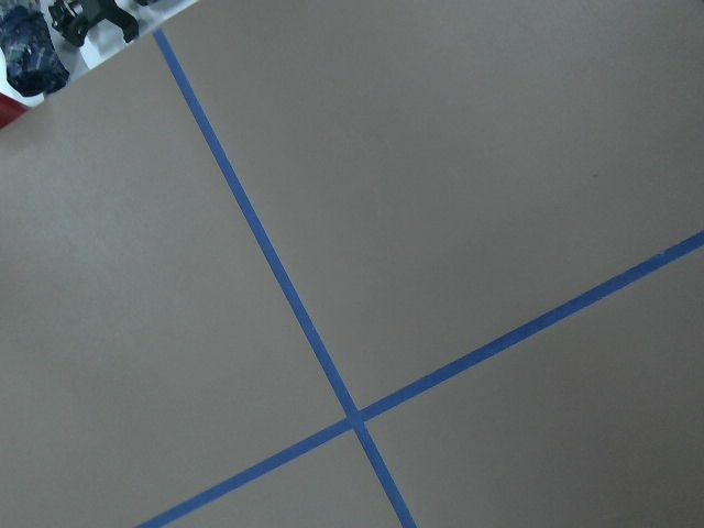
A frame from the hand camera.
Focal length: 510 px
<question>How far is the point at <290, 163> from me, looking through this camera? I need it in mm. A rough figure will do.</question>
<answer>438 mm</answer>
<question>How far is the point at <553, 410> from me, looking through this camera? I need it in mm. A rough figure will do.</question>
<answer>387 mm</answer>
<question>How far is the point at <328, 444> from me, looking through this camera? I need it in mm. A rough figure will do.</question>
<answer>414 mm</answer>
